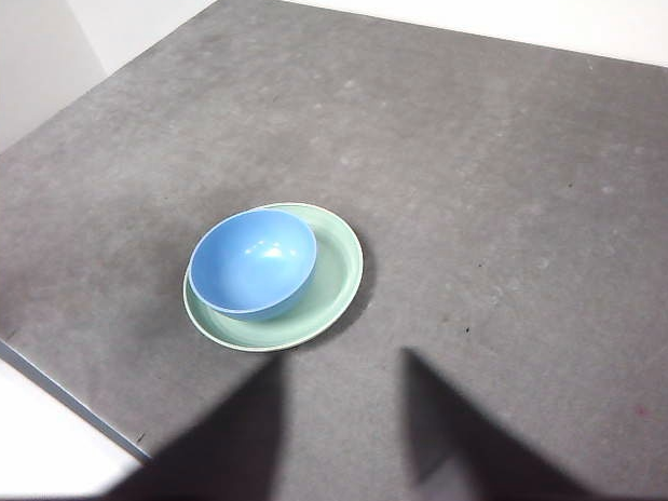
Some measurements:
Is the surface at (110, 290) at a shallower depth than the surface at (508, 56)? yes
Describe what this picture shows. A blue bowl rests on a pale green plate on a gray tabletop, with the dark, blurry tips of a gripper at the bottom of the view.
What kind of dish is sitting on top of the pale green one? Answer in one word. Bowl
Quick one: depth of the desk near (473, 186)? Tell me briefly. Around 23.8 inches.
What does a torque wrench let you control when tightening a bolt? It lets you control how much turning force is applied to the bolt.
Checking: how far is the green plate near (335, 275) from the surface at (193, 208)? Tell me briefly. Close to 9.1 inches.
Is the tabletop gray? Yes, the tabletop is gray.
